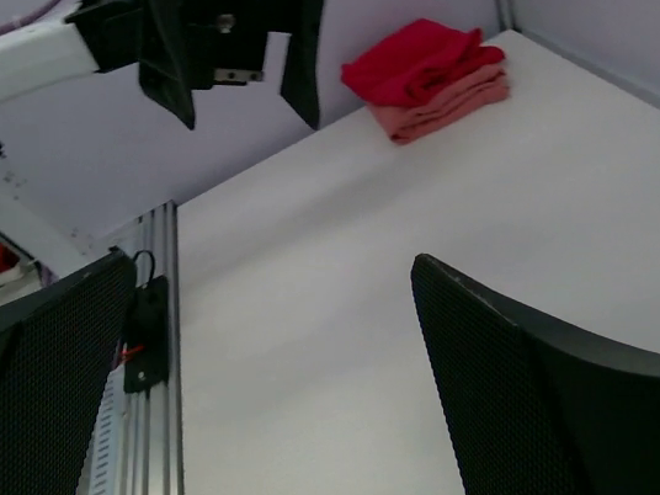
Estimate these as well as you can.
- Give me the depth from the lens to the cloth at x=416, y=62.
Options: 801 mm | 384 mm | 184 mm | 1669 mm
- 801 mm
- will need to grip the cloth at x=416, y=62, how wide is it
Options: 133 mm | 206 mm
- 206 mm
